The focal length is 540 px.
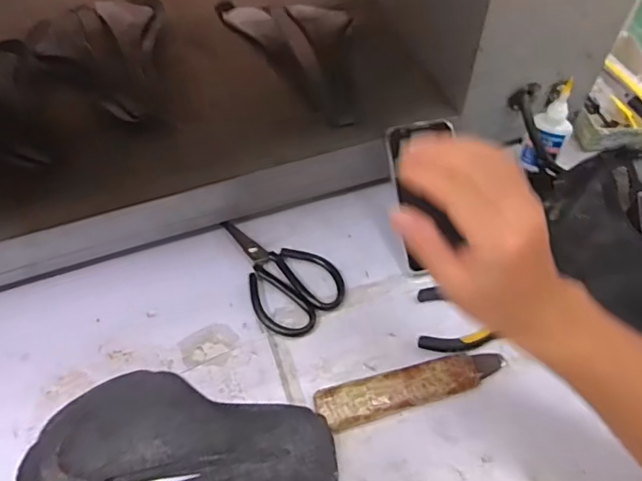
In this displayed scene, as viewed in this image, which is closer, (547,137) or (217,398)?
(217,398)

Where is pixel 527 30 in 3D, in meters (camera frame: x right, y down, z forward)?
(0.210, -0.214, 0.552)

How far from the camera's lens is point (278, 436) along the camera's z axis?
20.09 inches

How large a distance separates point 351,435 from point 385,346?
0.321 ft

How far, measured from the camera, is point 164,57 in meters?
0.66

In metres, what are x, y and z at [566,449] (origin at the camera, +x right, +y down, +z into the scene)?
(0.229, 0.195, 0.505)

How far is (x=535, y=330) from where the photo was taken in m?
0.37

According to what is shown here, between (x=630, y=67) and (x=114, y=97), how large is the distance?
0.68 metres

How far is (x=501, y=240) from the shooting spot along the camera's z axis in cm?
33.2

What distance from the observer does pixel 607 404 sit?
1.274ft

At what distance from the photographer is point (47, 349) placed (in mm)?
577

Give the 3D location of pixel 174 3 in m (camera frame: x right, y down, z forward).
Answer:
(-0.195, -0.317, 0.729)

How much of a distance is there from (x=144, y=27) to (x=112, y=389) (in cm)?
44.5

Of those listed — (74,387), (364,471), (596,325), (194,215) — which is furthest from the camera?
(194,215)

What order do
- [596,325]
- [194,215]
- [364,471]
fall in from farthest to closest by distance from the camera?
[194,215], [364,471], [596,325]

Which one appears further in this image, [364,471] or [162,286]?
[162,286]

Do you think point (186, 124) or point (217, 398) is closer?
point (217, 398)

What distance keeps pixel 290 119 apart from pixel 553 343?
34.0cm

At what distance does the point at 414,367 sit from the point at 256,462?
17.3 cm

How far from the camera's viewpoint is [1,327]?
588 mm

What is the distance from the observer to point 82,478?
0.50 meters

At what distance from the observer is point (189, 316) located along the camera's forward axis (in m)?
0.59

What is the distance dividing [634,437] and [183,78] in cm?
57.2
